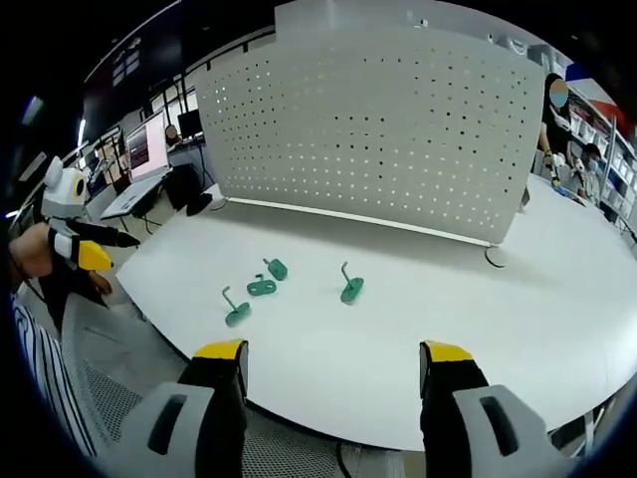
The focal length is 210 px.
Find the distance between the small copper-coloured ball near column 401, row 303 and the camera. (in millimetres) small copper-coloured ball not found
Give me the range from the camera to the point at column 255, row 384. (in millimetres) 197 mm
Find which of the pegboard near column 369, row 129 and the point at column 331, row 401 lies farther from the camera. the pegboard near column 369, row 129
